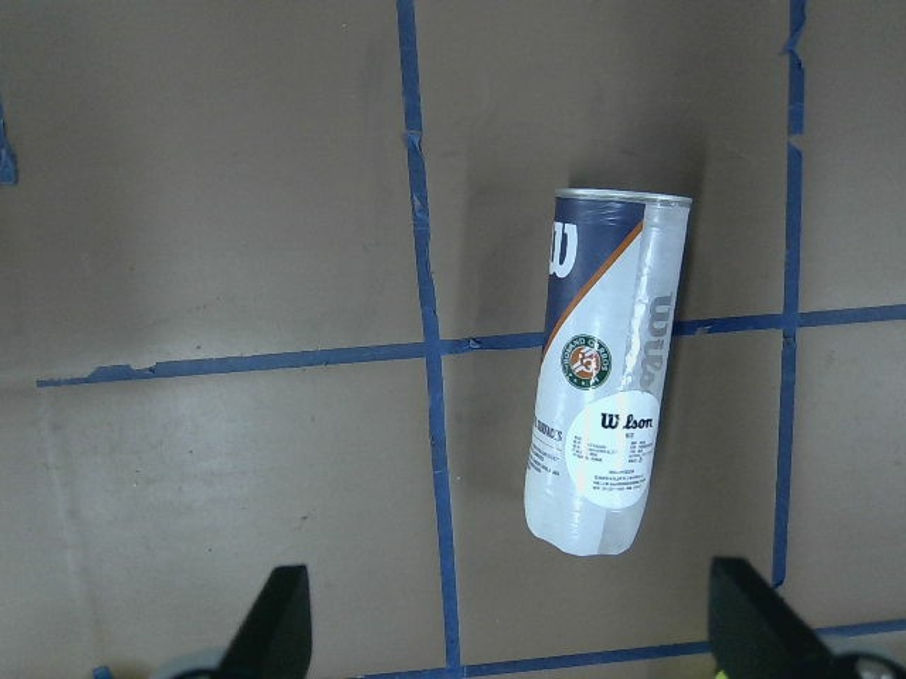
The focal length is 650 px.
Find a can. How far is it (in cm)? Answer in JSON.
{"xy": [617, 241], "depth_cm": 34.9}
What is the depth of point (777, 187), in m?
0.42
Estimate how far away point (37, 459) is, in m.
0.42
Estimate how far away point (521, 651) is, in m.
0.47
